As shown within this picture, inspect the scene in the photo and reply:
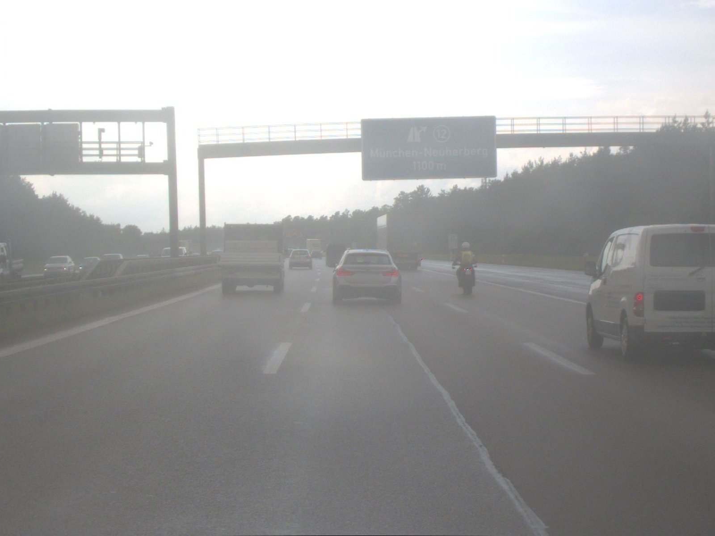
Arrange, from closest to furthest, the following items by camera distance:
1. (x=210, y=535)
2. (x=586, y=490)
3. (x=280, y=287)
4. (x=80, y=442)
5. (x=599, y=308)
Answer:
(x=210, y=535), (x=586, y=490), (x=80, y=442), (x=599, y=308), (x=280, y=287)

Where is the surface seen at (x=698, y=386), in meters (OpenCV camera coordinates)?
(4.09, 1.42, 18.43)

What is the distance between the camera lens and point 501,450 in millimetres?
11277

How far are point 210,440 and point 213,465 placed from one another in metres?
1.04

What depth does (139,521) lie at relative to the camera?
8.46 m

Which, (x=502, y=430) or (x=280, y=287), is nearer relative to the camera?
(x=502, y=430)

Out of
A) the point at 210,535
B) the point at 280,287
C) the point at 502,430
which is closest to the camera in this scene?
the point at 210,535

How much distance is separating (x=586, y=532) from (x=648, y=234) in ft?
42.0

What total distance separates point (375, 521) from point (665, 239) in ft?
36.5

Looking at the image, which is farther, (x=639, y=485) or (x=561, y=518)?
(x=639, y=485)

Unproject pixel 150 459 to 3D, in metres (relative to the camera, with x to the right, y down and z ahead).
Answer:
(-1.47, 1.35, 10.84)

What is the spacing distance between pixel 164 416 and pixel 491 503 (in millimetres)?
4955

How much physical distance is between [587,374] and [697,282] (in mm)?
1737

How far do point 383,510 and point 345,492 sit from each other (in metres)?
0.62

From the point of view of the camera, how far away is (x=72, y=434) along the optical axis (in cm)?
1202

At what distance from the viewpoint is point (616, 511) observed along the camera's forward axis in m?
8.77

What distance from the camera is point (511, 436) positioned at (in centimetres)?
1240

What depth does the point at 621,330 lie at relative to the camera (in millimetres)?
18661

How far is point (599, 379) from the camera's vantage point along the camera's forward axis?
61.3 feet

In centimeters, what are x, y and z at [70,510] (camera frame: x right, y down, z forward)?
(-163, 137, 871)

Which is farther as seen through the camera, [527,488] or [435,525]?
[527,488]

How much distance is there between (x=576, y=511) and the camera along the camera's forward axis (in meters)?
8.71

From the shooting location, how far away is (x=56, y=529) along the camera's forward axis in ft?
26.2
